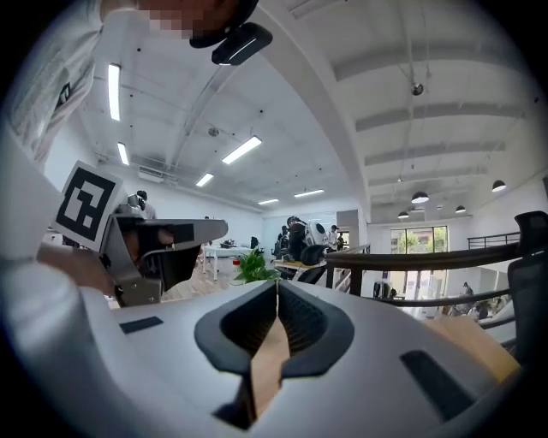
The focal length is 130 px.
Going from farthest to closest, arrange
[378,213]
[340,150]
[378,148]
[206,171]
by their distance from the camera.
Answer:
[378,213], [206,171], [378,148], [340,150]

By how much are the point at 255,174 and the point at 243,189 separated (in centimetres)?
156.8

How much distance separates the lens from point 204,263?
126.33 inches

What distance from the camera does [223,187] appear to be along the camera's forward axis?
567.4 cm

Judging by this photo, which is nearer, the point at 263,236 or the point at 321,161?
the point at 321,161

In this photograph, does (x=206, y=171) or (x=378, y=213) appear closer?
(x=206, y=171)

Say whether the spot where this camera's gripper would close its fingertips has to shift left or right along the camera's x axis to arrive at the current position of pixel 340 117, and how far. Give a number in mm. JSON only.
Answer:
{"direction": "right", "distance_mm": 574}

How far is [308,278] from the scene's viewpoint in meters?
0.796

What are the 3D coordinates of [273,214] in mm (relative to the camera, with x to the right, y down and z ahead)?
(-193, -150, 6401)

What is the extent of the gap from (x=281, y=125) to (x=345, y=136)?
2.067m

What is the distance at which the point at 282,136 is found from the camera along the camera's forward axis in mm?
3001

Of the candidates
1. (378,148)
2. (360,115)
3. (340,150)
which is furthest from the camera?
(378,148)

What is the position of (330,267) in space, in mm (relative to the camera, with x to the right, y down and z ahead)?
(295, 282, 670)

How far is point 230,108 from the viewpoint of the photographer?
2133mm

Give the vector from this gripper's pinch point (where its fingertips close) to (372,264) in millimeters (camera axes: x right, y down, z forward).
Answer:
(481, 183, 430)

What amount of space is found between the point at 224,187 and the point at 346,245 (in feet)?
19.086

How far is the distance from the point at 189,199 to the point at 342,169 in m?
6.248

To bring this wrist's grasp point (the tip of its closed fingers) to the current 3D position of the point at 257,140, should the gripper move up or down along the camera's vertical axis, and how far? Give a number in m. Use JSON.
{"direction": "up", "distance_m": 1.427}

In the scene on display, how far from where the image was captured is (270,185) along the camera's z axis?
5.927 metres

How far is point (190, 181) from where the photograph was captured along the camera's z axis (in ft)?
15.302

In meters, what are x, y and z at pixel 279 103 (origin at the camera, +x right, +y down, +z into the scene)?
(0.041, -2.258, 2.061)

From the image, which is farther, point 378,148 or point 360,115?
point 378,148

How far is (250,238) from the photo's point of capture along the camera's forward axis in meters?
6.460

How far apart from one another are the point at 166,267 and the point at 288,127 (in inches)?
134.19

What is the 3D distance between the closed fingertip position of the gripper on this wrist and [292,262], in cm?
183.1

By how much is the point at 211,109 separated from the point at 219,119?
1.069 feet

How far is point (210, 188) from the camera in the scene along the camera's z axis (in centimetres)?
526.7
